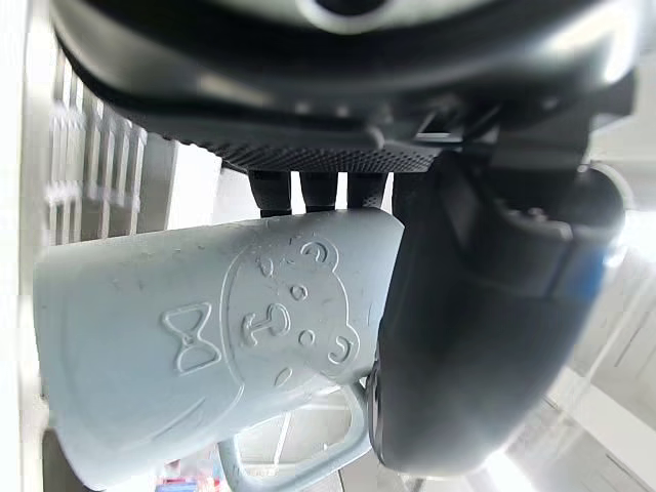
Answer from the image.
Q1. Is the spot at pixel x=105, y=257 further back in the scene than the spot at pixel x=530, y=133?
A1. Yes.

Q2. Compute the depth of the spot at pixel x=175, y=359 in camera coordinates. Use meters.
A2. 0.079 meters.

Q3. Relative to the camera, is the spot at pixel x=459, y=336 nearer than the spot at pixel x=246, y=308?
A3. Yes.

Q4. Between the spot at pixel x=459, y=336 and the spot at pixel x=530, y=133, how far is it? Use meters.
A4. 0.038 meters.

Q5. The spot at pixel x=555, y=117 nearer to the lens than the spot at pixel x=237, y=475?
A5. Yes.

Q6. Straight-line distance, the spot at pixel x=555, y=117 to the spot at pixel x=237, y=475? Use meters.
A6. 0.115 meters.

